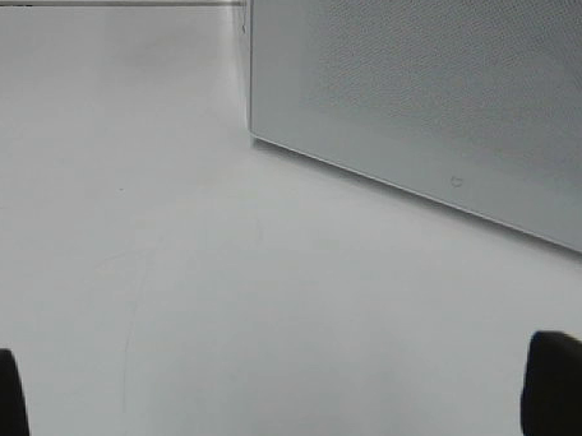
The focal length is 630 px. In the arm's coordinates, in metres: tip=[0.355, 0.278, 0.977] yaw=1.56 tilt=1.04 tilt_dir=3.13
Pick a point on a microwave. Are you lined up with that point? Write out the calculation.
Microwave: pixel (449, 116)
Where the gripper would land if lowered straight down: below the image
Offset right in the image ≈ 0.119 m
Offset up in the image ≈ 0.280 m
Image right, in the arm's axes = (cos(yaw), sin(yaw)) = (cos(1.56), sin(1.56)) = (0.011, 1.000)
Image up, in the arm's axes = (-sin(yaw), cos(yaw)) = (-1.000, 0.011)
Move = offset right × image right + offset up × image up = 0.119 × (0.011, 1.000) + 0.280 × (-1.000, 0.011) = (-0.279, 0.122) m
New position = tip + move = (0.355, 0.278) + (-0.279, 0.122) = (0.076, 0.400) m
Length of the move = √((-0.279)² + 0.122²) = 0.305 m
Lined up (within 0.02 m)? 0.305 ≥ 0.02, so no
